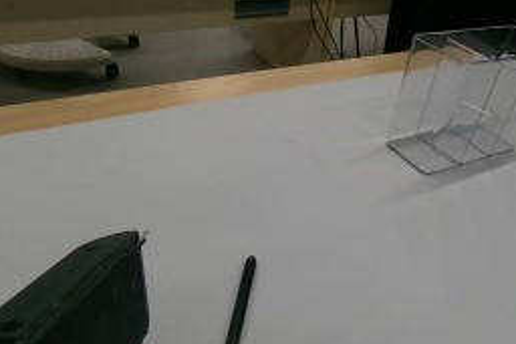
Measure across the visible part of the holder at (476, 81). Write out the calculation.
Physical span: about 13.5 cm
Opposite edges: (452, 168), (491, 26)
Span in pixels = sqrt((491 - 452)^2 + (168 - 26)^2) = 147 px
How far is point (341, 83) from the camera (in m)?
0.51
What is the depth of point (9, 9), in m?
1.14
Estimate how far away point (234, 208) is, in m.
0.32
